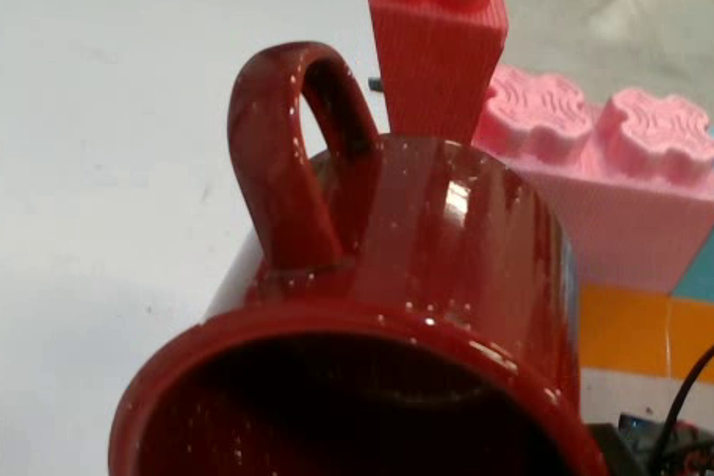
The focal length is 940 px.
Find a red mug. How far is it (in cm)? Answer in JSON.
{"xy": [376, 373], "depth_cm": 23.2}
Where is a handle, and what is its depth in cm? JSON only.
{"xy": [274, 174], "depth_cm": 14.2}
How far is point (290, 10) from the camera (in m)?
0.654
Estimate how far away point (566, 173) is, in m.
1.029
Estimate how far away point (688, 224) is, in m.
1.100
